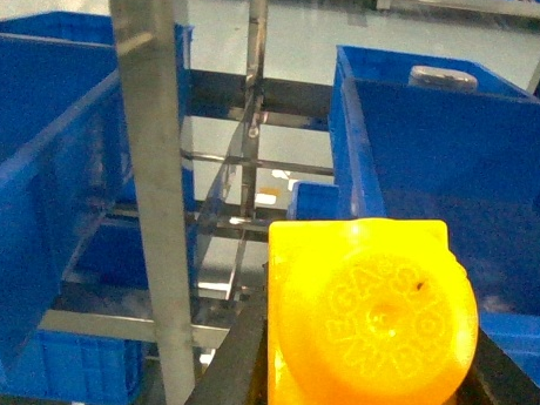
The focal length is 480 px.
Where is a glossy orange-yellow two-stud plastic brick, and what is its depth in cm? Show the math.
Position in the image: (375, 309)
Opposite edges: (269, 345), (474, 345)
Size in the image = 474 - 269 = 205 px
Real size ≈ 3.0 cm
Depth = focal length * real size / size in the image = 480 * 3.0 / 205 = 7.0 cm
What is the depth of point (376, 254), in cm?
6.8
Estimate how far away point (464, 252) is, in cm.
63.9
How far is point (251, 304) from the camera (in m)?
0.080
